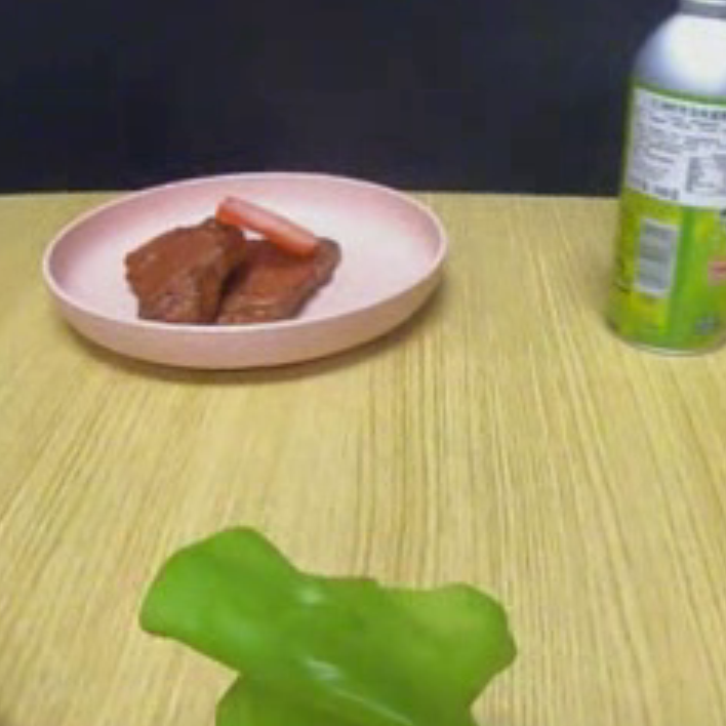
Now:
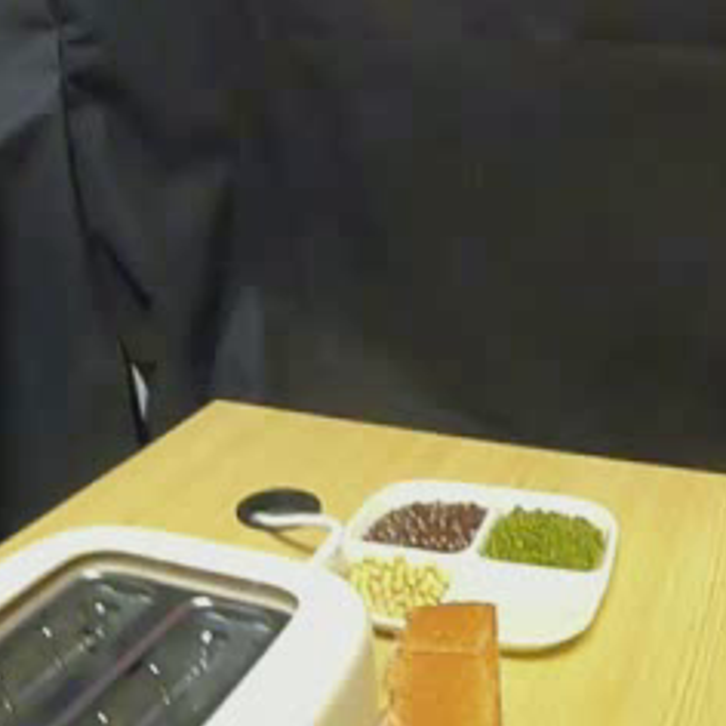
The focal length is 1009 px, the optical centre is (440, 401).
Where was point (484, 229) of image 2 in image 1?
out of view
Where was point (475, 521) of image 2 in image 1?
out of view
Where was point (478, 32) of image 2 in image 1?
out of view
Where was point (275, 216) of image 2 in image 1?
out of view
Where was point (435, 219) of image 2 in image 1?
out of view
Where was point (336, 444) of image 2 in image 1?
out of view
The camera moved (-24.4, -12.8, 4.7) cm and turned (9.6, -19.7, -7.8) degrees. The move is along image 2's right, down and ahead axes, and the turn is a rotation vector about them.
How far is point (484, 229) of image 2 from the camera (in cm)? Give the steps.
Same point in image 1: out of view, so can't triangulate
Estimated depth ≈ 86.2 cm
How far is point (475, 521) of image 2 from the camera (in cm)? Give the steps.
Same point in image 1: out of view, so can't triangulate
Estimated depth ≈ 60.7 cm
